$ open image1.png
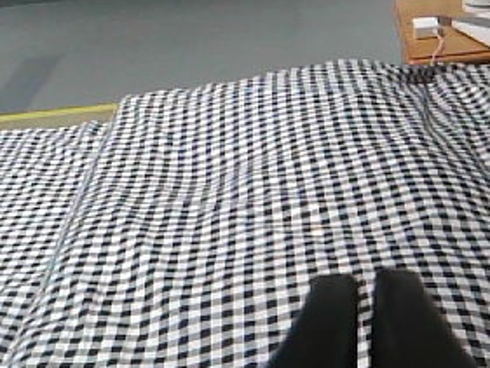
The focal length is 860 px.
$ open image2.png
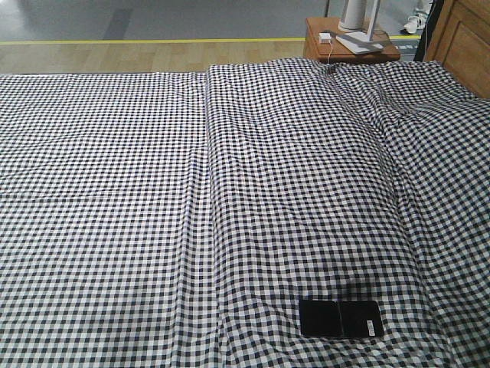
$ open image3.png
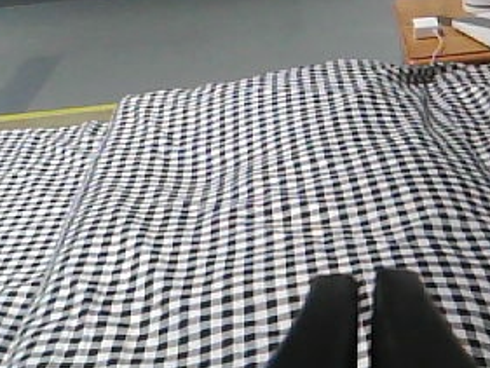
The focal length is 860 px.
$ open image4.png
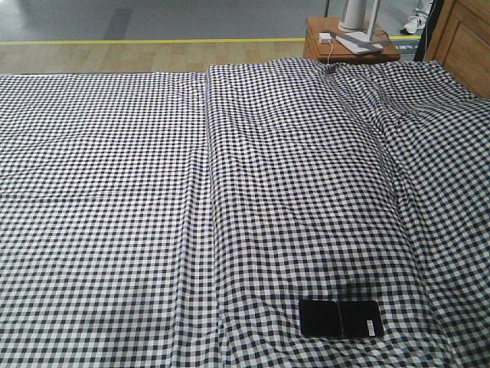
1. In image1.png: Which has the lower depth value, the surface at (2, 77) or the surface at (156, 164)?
the surface at (156, 164)
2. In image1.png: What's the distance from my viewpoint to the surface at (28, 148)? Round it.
5 feet
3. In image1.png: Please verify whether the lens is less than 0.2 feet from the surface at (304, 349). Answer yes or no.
no
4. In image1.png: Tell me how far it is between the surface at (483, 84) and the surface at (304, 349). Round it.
4 feet
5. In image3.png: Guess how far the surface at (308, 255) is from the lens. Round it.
3 feet
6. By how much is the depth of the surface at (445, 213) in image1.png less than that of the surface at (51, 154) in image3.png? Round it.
2 feet
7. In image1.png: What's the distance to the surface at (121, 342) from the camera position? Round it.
3 feet
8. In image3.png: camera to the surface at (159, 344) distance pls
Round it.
3 feet
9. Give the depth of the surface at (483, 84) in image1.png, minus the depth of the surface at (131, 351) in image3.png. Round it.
2 feet
